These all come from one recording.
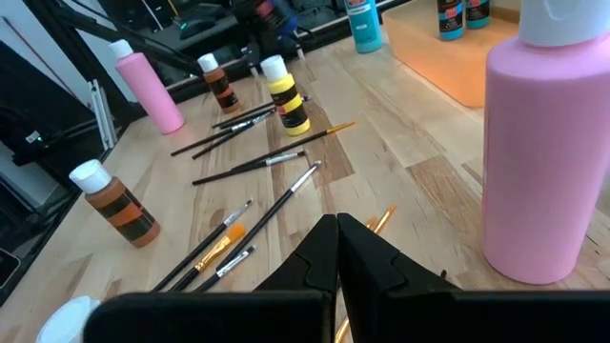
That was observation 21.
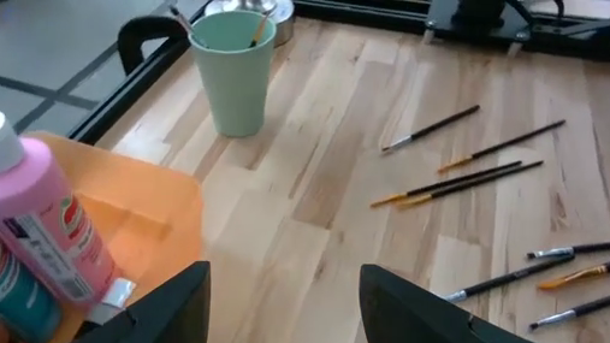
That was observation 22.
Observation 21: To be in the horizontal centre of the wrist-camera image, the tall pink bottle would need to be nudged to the left.
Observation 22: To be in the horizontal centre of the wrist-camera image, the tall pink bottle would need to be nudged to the right.
